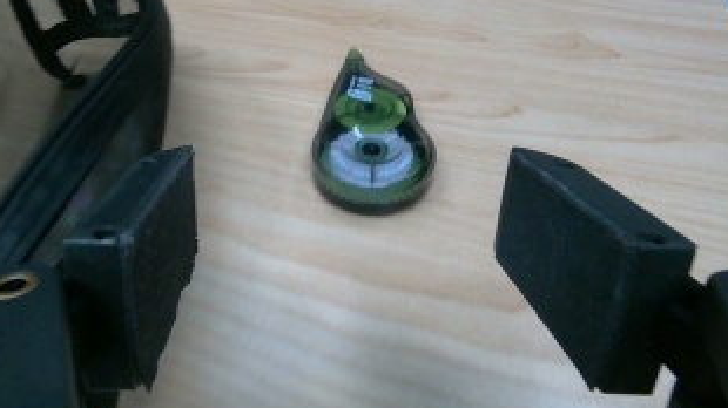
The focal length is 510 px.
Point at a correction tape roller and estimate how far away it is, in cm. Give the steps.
Pixel: (372, 144)
Endpoints: (323, 119), (436, 159)
Apparent size = sqrt((436 - 323)**2 + (159 - 119)**2) = 120 px
Actual size ~ 5.0 cm
Depth = focal length * actual size / apparent size = 510 * 5.0 / 120 = 21.2 cm
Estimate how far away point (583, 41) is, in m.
0.28
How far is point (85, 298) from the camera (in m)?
0.07
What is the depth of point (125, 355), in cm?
7.0
